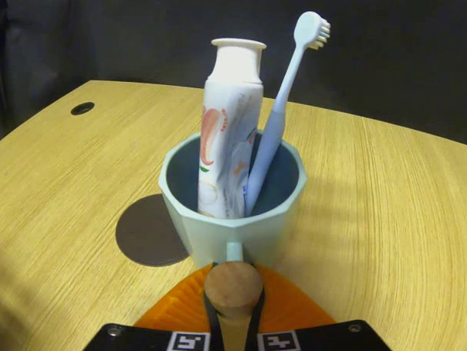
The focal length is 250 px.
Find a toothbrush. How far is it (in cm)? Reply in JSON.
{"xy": [311, 33], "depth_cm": 10.8}
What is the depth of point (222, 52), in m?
0.115
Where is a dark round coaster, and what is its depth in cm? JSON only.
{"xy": [147, 236], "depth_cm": 19.8}
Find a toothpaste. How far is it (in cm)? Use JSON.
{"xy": [232, 89], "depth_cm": 11.2}
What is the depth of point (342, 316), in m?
0.130
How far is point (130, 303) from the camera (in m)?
0.143
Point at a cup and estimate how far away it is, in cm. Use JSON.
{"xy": [246, 238], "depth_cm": 11.6}
